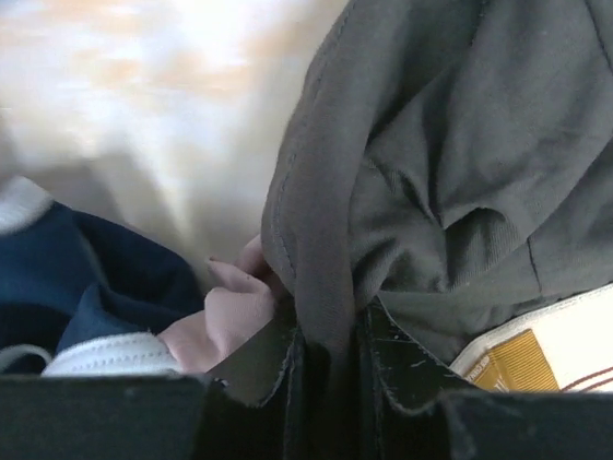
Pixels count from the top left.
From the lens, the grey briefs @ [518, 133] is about 0.120 m away.
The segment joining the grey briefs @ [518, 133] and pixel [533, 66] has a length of 0.017 m.
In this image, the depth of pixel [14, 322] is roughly 0.137 m.
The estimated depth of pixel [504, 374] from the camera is 0.144 m.
